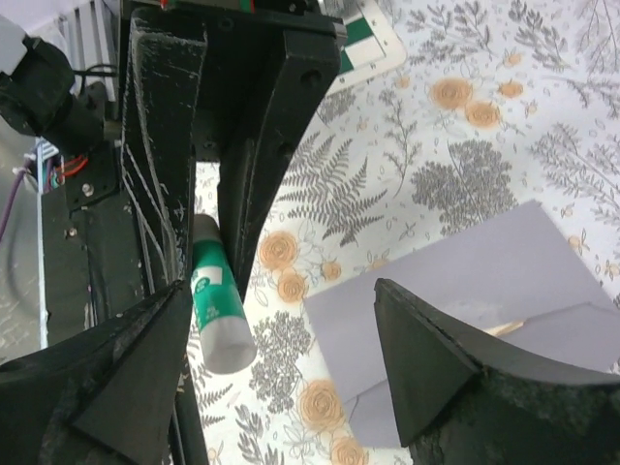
Compared with the jaws, the glue stick is off to the left.
The along-axis distance from the fingertips to the grey envelope works out to 4.5 inches.
To be in line with the green label, the fingertips should slide 1.0 inches left.
The grey envelope is positioned to the gripper's right.
